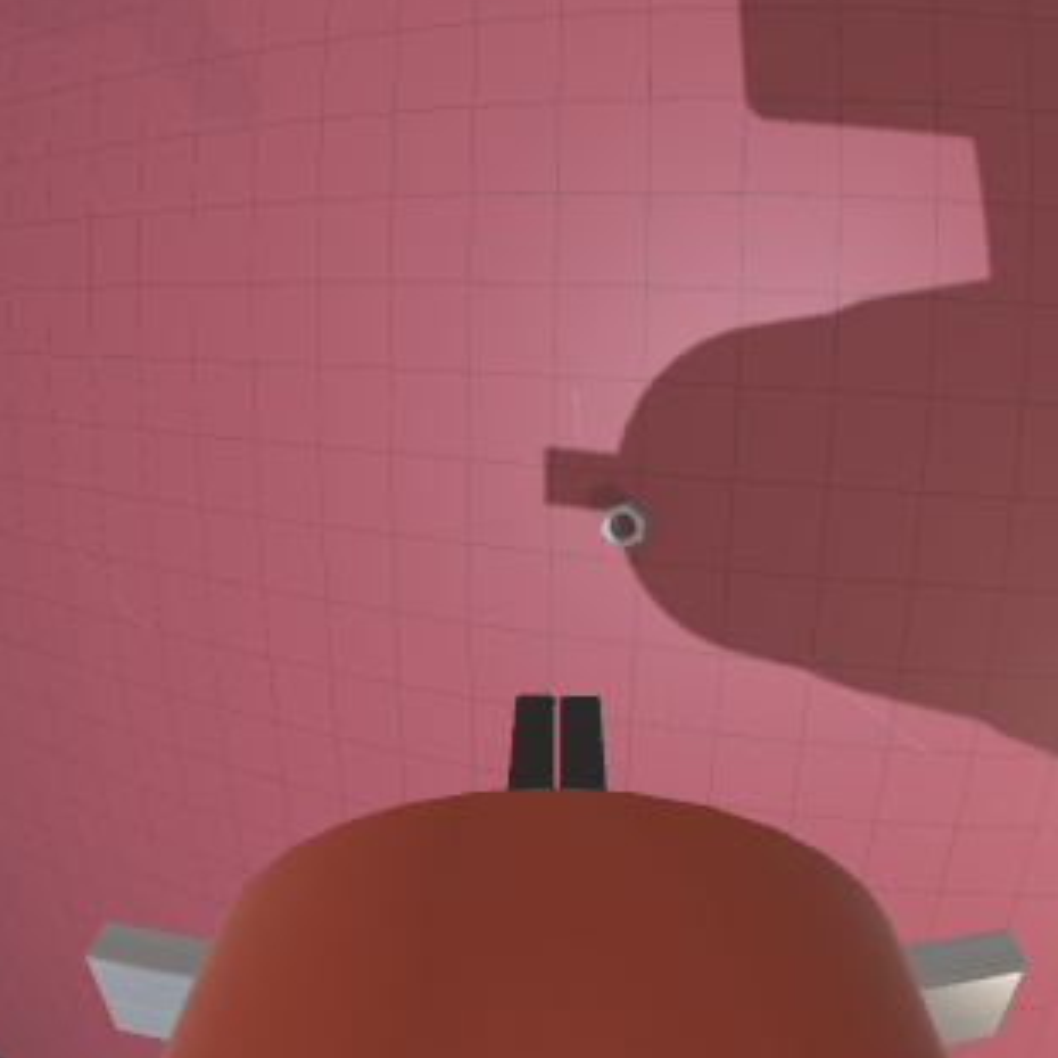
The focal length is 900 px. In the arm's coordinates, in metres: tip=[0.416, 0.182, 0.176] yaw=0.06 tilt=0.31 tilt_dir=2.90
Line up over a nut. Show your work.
Nut: pixel (619, 537)
Spot straight below the gripper: (682, 531)
Offset right in the picture ≈ -0.015 m
Offset up in the picture ≈ -0.001 m
Picture right, in the arm's axes = (cos(yaw), sin(yaw)) = (cos(0.06), sin(0.06)) = (0.998, 0.060)
Picture up, in the arm's axes = (-sin(yaw), cos(yaw)) = (-0.060, 0.998)
Move = offset right * picture right + offset up * picture up = -0.015 * (0.998, 0.060) + (-0.001) * (-0.060, 0.998) = (-0.015, -0.002) m
Goal = tip + move = (0.416, 0.182) + (-0.015, -0.002) = (0.401, 0.180) m
Distance to move = sqrt((-0.015)^2 + (-0.002)^2) = 0.015 m
Lined up already (within 0.02 m)? 0.015 < 0.02, so yes
